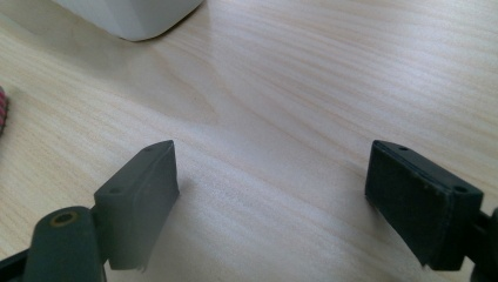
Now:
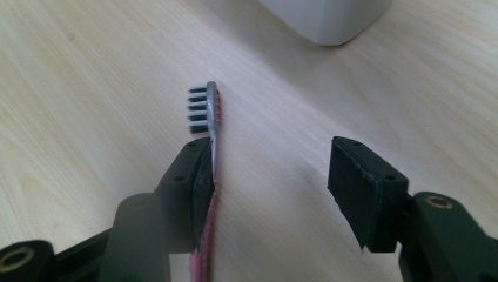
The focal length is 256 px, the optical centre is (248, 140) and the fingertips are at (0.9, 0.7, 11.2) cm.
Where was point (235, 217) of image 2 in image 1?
out of view
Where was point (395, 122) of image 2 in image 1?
[211, 98]
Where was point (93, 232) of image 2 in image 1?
out of view
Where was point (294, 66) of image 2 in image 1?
[105, 63]
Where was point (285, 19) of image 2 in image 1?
[97, 22]
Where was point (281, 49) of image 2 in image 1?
[93, 51]
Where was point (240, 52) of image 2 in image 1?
[46, 57]
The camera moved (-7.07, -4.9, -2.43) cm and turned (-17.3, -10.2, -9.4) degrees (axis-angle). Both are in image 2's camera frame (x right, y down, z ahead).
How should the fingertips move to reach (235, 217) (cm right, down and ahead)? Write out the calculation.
Same point in image 1: out of view, so can't triangulate
Estimated depth ≈ 13.9 cm
Right of the camera = (x - centre x) · depth / focal length = (235 - 248) · 13.9 / 256 = -0.7 cm
Down from the camera = (y - centre y) · depth / focal length = (217 - 140) · 13.9 / 256 = 4.2 cm
Offset = (right, down, depth) - fingertips = (-0.7, 4.2, 13.9) - (0.9, 0.7, 11.2) = (-1.6, 3.5, 2.7) cm
Between the fingers? no
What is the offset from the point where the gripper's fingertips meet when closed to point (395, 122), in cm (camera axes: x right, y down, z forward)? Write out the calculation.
Same point in image 1: (211, 98)
Lens distortion: small
Without the rotation = (211, 98) rotated by (17.3, 10.2, 9.4) degrees = (270, 10)
Disparity in x = 270 - 395 = -125 px
Pixels from centre = 270 - 248 = 22 px
Depth = (focal length · move right - pixels from centre · move ahead) / disparity = (256 · (-7.07) - 22 · (-2.43)) / (-125) = (-1809.92 - (-53.46)) / (-125) = -1756.46 / (-125) = 14.1 cm
Right of the camera = (x - centre x) · depth / focal length = (395 - 248) · 14.1 / 256 = 8.1 cm
Down from the camera = (y - centre y) · depth / focal length = (122 - 140) · 14.1 / 256 = -1.0 cm
Offset = (right, down, depth) - fingertips = (8.1, -1.0, 14.1) - (0.9, 0.7, 11.2) = (7.2, -1.7, 2.9) cm
Between the fingers? no
